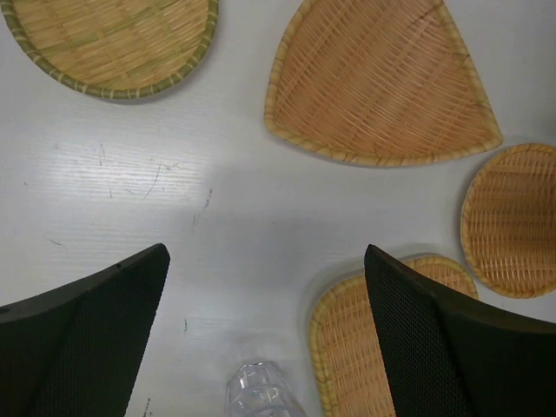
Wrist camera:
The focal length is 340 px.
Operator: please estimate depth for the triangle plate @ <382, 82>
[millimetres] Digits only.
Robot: 349
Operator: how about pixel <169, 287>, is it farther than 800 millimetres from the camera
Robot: no
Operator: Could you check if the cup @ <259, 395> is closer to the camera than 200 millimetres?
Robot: no
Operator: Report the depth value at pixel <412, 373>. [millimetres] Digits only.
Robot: 93
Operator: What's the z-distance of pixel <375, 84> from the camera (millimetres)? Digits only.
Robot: 348
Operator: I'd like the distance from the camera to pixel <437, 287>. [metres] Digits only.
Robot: 0.095
